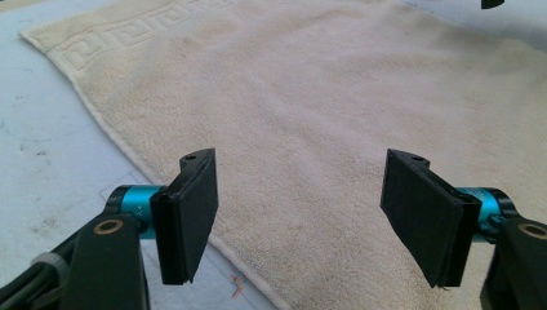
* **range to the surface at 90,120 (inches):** 7.8
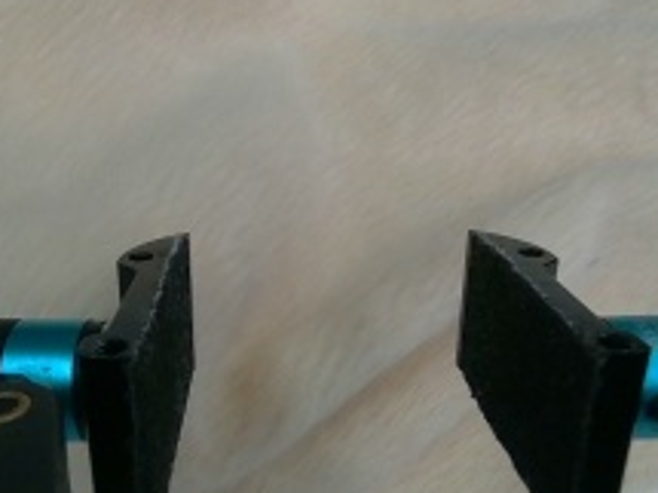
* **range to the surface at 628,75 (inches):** 9.2
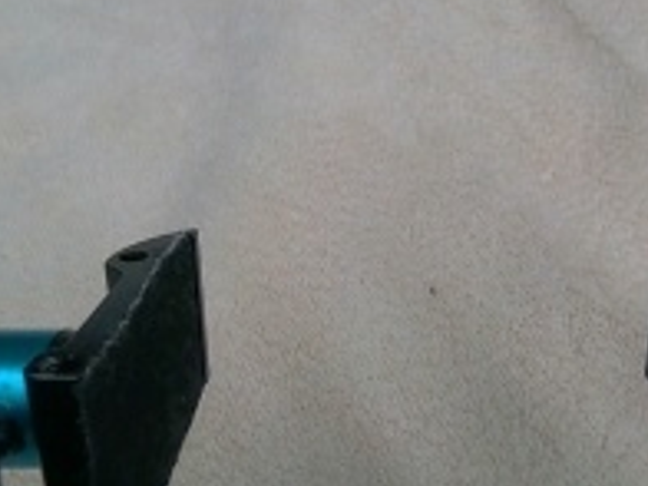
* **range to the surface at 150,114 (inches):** 7.6
